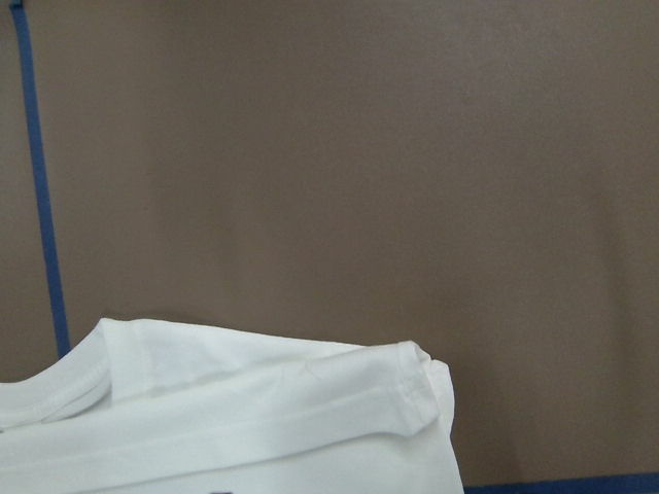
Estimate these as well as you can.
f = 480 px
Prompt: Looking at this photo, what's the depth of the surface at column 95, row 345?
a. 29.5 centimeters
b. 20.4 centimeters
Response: a. 29.5 centimeters

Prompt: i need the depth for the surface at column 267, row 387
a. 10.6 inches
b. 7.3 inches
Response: a. 10.6 inches

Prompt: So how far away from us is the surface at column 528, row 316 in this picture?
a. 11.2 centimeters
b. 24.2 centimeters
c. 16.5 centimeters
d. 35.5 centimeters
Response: b. 24.2 centimeters

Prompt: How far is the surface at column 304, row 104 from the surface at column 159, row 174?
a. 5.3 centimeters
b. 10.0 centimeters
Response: b. 10.0 centimeters

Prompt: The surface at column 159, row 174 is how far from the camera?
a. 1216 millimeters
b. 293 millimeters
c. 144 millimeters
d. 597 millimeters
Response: b. 293 millimeters

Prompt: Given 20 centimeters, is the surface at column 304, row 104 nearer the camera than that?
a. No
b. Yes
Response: a. No

